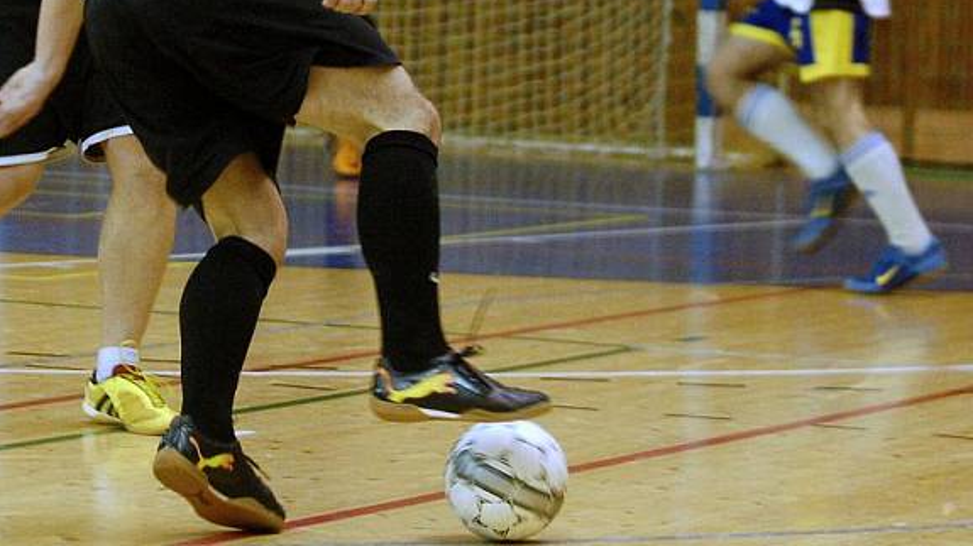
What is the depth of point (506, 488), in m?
6.676
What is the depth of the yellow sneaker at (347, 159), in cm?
2007.8
